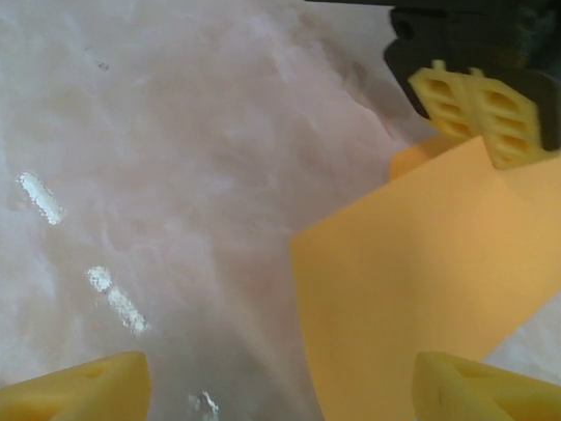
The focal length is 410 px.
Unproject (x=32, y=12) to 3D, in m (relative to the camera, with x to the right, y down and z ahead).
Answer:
(-0.100, -0.080, 0.165)

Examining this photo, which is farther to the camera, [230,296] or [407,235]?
[230,296]

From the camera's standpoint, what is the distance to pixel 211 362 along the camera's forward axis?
14.2 centimetres

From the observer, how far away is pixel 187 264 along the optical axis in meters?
0.151

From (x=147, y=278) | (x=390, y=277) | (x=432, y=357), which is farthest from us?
(x=147, y=278)

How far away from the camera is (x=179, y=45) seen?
0.181 meters

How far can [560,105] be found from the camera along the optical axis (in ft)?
0.302

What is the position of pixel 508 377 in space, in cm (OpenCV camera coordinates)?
(4.3, 3.1, 7.5)

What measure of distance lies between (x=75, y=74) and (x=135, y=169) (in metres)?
0.047

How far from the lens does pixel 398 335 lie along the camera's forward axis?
0.129 m

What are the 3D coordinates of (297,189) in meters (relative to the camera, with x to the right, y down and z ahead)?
(0.007, -0.009, 0.175)

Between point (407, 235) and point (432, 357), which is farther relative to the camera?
point (407, 235)

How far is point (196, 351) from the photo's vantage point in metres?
0.142

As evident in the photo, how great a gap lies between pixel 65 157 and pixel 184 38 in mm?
75

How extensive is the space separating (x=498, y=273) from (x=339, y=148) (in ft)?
0.275

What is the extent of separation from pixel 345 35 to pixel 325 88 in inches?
1.50

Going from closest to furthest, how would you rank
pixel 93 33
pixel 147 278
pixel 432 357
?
pixel 432 357
pixel 147 278
pixel 93 33

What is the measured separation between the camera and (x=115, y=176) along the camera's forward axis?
0.503 feet

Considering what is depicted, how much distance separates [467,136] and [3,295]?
6.26 inches

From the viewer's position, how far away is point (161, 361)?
5.40 inches

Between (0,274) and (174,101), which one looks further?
(174,101)

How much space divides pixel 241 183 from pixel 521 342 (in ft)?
0.480

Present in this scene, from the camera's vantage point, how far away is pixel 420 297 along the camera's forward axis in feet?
0.429
